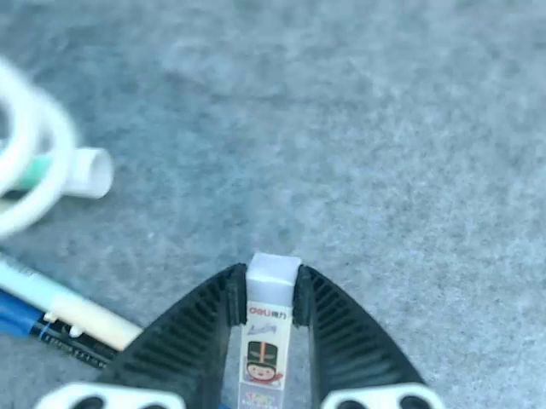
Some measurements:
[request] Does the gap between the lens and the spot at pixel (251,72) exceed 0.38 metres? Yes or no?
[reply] no
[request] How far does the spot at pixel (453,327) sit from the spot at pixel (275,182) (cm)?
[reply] ~10.1 centimetres
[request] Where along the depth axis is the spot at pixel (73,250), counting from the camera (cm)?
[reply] ~17.3 centimetres
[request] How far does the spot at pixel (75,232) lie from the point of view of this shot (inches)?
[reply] ~6.8 inches
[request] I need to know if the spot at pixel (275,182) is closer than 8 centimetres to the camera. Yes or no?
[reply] no
